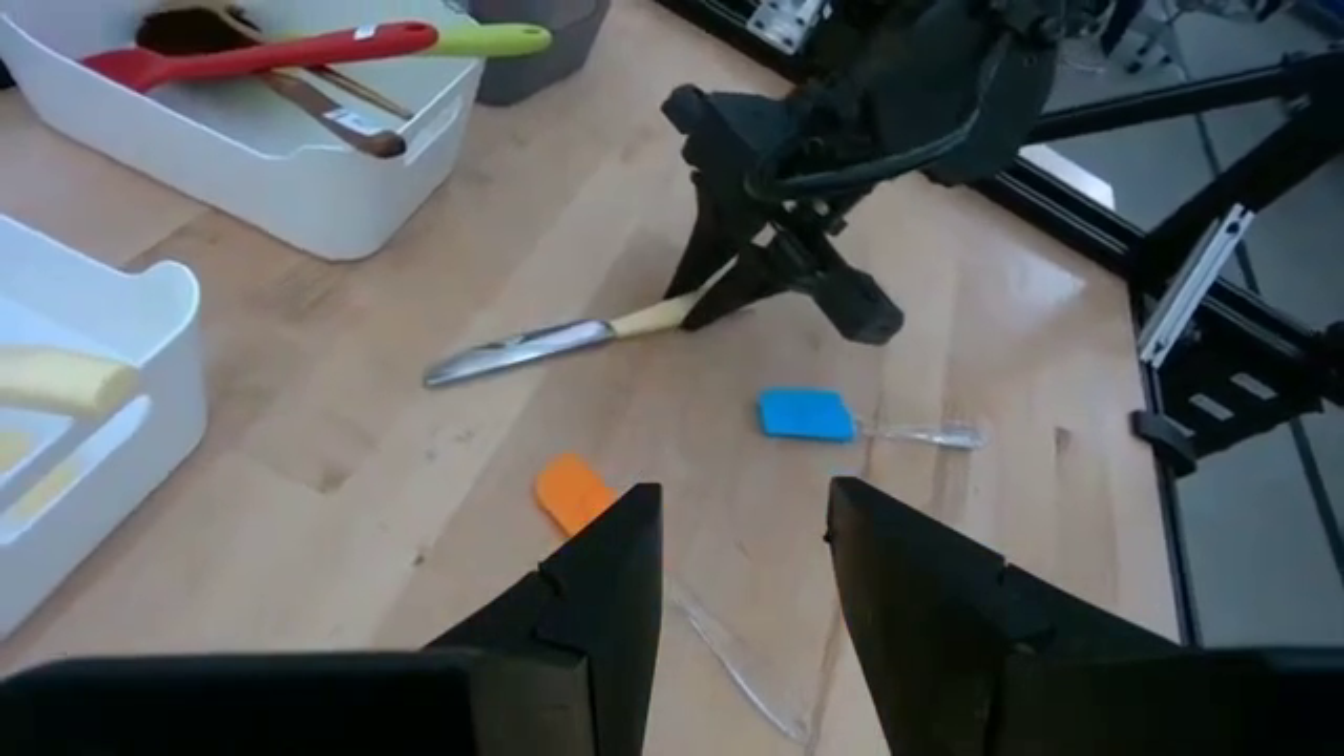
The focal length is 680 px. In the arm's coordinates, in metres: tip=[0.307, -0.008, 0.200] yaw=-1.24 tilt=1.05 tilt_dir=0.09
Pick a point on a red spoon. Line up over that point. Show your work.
Red spoon: at (141, 70)
Going straight down, the gripper lands at: (498, 732)
Error right in the picture ≈ -0.226 m
Error up in the picture ≈ 0.273 m
Picture right, in the arm's axes = (cos(yaw), sin(yaw)) = (cos(-1.24), sin(-1.24)) = (0.325, -0.946)
Picture up, in the arm's axes = (-sin(yaw), cos(yaw)) = (0.946, 0.325)
Move = error right × picture right + error up × picture up = -0.226 × (0.325, -0.946) + 0.273 × (0.946, 0.325) = (0.185, 0.303) m
Target = tip + move = (0.307, -0.008) + (0.185, 0.303) = (0.492, 0.295) m
Length of the move = √(0.185² + 0.303²) = 0.355 m
Lined up already (within 0.02 m)? 0.355 ≥ 0.02, so no
